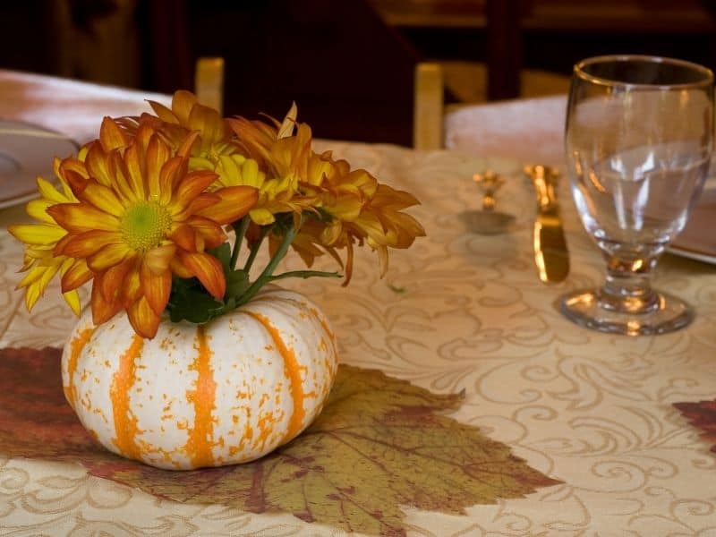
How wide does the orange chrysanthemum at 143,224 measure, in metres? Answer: 0.082 m
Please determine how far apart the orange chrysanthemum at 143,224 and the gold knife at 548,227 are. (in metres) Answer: 0.407 m
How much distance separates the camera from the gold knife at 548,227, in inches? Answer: 40.5 in
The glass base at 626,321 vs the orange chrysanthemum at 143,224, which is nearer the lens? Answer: the orange chrysanthemum
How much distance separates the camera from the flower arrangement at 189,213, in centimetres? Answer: 67.3 cm
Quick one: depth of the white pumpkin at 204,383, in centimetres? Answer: 70.7 cm
